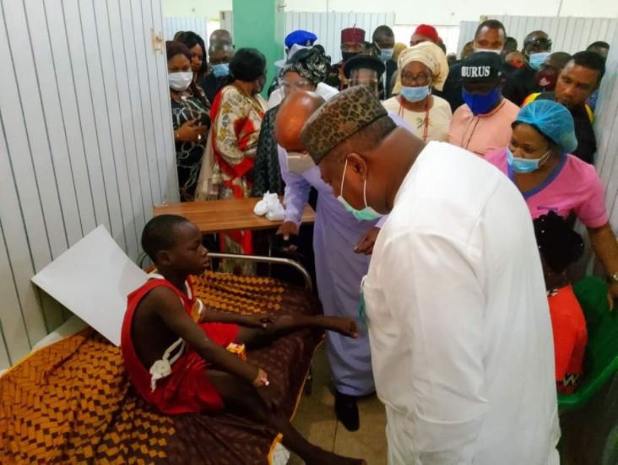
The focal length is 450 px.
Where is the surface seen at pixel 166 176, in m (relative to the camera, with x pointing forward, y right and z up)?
(2.86, -0.91, 0.36)

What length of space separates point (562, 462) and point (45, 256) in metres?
2.42

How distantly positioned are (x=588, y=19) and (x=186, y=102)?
764 cm

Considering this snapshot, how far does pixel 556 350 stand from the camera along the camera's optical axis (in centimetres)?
180

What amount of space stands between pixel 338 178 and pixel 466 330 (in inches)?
16.8

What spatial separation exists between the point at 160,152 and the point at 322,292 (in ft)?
4.45

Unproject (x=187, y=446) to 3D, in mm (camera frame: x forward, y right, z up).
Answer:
(1461, -397, -703)

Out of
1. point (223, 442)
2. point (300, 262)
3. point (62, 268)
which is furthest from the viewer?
point (300, 262)

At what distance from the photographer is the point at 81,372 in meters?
1.73

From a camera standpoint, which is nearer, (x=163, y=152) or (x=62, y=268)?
(x=62, y=268)

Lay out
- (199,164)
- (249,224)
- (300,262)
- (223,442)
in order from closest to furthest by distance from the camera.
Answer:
(223,442) → (249,224) → (300,262) → (199,164)

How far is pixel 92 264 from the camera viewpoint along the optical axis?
6.61 ft

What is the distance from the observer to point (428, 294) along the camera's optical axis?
773mm

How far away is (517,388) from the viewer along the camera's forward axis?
934mm

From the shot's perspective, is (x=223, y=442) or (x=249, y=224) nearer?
(x=223, y=442)

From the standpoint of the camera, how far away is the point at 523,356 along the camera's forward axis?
36.0 inches

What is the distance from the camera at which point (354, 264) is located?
2.10 m

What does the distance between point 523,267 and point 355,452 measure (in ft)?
5.06

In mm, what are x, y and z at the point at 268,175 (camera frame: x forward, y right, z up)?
(2633, -237, 334)

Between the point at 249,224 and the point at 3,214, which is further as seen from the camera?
the point at 249,224

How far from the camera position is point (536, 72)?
11.9 feet

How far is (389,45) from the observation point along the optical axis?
201 inches

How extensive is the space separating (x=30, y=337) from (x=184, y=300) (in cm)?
71
